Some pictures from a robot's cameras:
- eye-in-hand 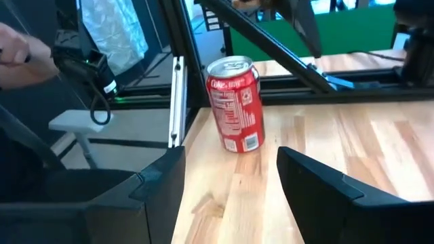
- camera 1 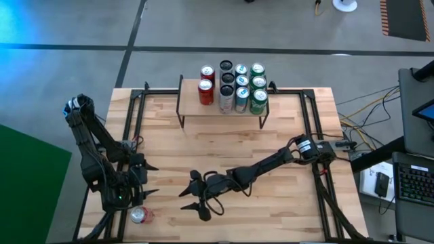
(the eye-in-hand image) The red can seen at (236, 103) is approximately 6.0 centimeters in width.
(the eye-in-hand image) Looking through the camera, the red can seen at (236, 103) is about 25.5 centimeters away.
